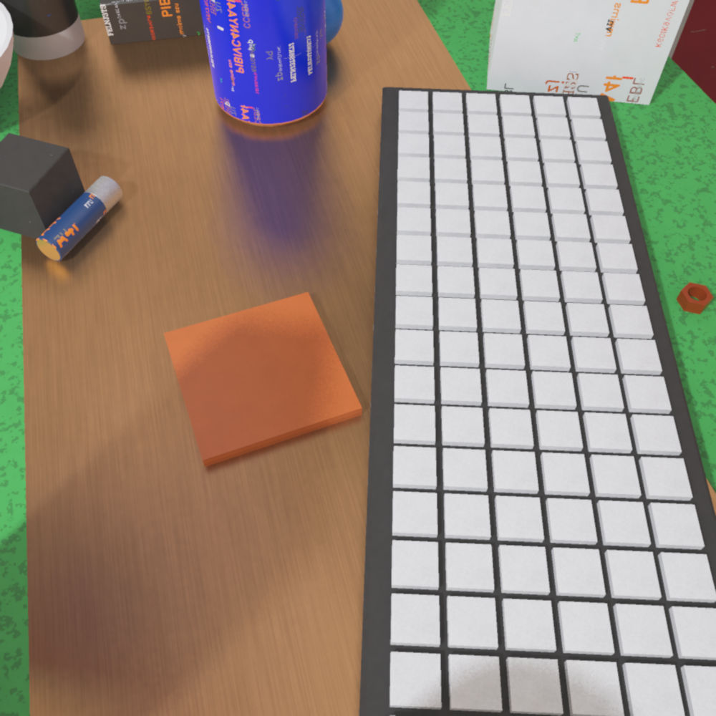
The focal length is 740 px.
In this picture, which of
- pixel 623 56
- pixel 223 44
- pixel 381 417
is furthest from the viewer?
pixel 623 56

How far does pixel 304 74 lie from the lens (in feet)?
1.318

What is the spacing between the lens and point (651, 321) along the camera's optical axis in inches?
12.86

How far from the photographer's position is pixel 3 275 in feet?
1.168

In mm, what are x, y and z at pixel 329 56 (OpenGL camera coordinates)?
(-18, 190, -466)

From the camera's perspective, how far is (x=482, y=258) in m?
0.343

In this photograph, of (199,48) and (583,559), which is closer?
(583,559)

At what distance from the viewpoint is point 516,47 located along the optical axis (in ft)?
1.389

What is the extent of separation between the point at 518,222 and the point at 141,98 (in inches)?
9.36

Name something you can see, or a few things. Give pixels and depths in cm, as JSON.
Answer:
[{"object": "keyboard", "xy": [526, 427], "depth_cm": 29.1}, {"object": "tile", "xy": [260, 377], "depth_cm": 31.7}]

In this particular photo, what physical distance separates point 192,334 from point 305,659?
0.148 meters

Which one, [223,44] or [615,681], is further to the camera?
[223,44]

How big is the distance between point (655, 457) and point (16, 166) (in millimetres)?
312

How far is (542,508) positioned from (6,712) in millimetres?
197

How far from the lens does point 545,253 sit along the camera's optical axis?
346 millimetres

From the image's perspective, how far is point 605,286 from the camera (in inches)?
13.23

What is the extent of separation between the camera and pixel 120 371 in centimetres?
32.4

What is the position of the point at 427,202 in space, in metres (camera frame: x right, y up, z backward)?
(0.034, 0.077, -0.365)
